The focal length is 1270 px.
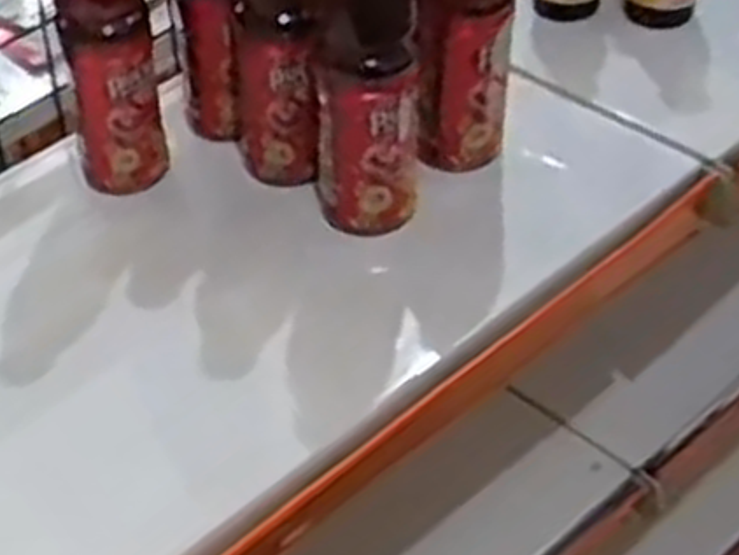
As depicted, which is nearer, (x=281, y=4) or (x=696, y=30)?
(x=281, y=4)

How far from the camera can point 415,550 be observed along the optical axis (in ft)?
3.294

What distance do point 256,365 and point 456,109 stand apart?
0.199 m

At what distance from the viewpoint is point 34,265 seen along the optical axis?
2.377ft

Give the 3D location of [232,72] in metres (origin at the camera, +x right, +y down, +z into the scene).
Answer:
(-0.084, -0.125, 0.773)

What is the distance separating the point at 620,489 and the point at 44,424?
1.597 ft

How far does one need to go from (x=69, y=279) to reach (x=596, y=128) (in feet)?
1.160

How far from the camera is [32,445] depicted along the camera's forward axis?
675mm

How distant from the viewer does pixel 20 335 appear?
0.689 m

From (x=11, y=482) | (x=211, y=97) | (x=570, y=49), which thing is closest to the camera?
(x=11, y=482)

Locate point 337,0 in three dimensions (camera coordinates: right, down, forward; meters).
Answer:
(-0.018, -0.146, 0.677)

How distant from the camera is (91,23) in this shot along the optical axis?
704 millimetres

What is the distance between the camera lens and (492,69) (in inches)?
29.28

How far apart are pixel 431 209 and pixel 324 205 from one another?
0.208 ft

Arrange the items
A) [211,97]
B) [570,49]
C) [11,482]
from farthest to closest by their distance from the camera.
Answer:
[570,49]
[211,97]
[11,482]

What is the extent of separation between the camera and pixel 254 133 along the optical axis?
761 mm

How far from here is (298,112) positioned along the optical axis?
2.440 feet

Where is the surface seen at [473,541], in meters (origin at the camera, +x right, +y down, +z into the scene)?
(0.079, 0.205, 1.003)

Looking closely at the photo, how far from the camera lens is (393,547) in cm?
100.3

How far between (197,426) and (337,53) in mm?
212

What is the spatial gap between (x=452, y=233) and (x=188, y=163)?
0.561 ft

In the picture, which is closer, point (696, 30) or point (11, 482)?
point (11, 482)
